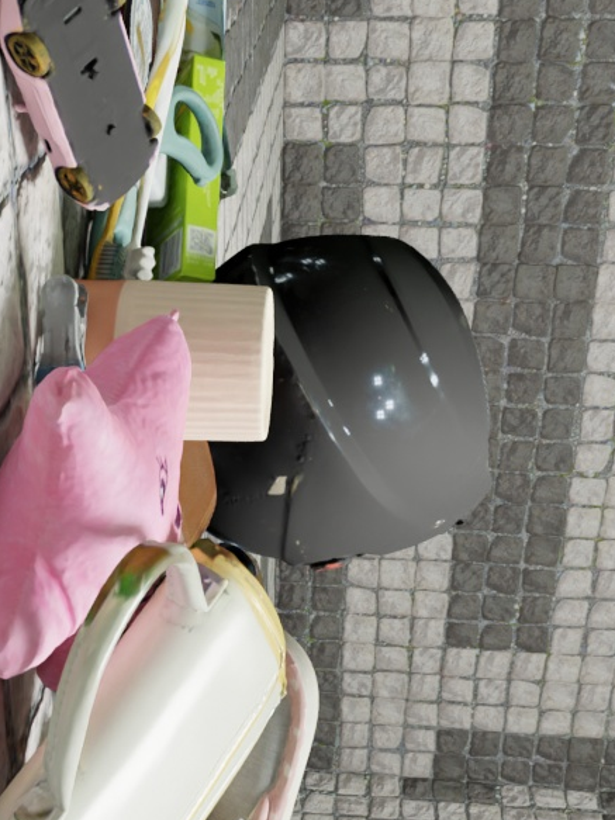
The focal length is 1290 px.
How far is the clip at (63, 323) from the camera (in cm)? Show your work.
Edges: (66, 275), (36, 384)
Real span across the view ≈ 5.4 cm
Span in pixels = √((66 - 36)² + (384 - 275)²) = 113 px
Depth = focal length × real span / span in pixels = 1290 × 5.4 / 113 = 61.6 cm
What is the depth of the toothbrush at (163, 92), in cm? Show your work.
Edges: (182, 16), (143, 279)
Real span across the view ≈ 14.8 cm
Span in pixels = √((182 - 143)² + (279 - 16)²) = 266 px
Depth = focal length × real span / span in pixels = 1290 × 14.8 / 266 = 71.8 cm
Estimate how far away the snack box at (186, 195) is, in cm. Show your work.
Edges: (208, 55), (176, 281)
Real span across the view ≈ 15.6 cm
Span in pixels = √((208 - 176)² + (281 - 55)²) = 228 px
Depth = focal length × real span / span in pixels = 1290 × 15.6 / 228 = 88.3 cm
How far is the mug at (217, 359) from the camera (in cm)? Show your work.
Edges: (86, 360), (274, 360)
Real span across the view ≈ 9.7 cm
Span in pixels = 274 - 86 = 188 px
Depth = focal length × real span / span in pixels = 1290 × 9.7 / 188 = 66.6 cm
